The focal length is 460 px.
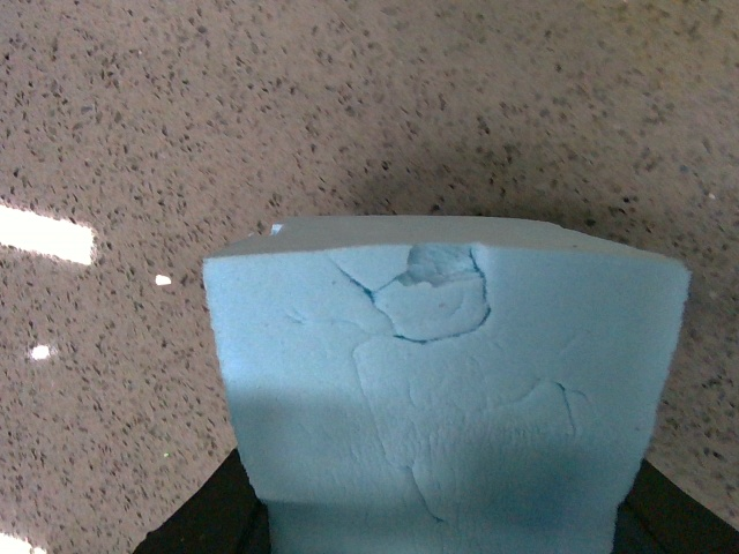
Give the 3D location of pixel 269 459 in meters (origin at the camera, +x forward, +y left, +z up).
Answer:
(0.065, 0.014, -0.025)

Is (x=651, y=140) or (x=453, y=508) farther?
(x=651, y=140)

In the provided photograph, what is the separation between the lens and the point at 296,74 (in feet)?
0.434

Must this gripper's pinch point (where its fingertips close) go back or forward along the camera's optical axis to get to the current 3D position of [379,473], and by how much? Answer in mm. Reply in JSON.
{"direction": "back", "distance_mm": 37}

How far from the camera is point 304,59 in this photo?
0.131 metres

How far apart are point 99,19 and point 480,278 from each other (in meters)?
0.149

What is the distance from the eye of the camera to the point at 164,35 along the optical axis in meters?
0.136

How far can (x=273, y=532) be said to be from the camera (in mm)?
68

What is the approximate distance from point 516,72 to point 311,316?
101 mm

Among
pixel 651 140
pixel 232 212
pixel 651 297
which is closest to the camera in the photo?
pixel 651 297

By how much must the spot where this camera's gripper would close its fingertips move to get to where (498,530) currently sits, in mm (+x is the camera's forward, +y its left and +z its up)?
(-36, -10, -13)

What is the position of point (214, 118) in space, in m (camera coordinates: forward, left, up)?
(0.138, 0.047, 0.050)

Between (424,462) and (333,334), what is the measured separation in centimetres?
2.2

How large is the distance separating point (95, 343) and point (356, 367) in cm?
13.5

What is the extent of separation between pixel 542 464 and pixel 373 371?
1.05 inches

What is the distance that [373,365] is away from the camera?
0.197ft

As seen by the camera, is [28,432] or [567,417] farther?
[28,432]

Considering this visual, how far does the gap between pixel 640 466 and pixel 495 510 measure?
0.083 feet

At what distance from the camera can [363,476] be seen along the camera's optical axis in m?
0.064

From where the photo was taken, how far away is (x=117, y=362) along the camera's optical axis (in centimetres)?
15.8

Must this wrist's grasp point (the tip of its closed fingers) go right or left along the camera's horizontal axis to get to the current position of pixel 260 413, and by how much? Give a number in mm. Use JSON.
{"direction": "left", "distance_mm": 23}

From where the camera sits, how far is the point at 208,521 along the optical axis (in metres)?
0.061

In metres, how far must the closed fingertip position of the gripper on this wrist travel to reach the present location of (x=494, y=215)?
0.059

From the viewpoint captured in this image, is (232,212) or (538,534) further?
(232,212)

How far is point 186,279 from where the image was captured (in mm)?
148

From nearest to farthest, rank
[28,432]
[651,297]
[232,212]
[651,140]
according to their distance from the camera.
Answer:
[651,297] → [651,140] → [232,212] → [28,432]

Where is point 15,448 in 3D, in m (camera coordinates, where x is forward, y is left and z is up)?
(0.170, 0.132, -0.062)
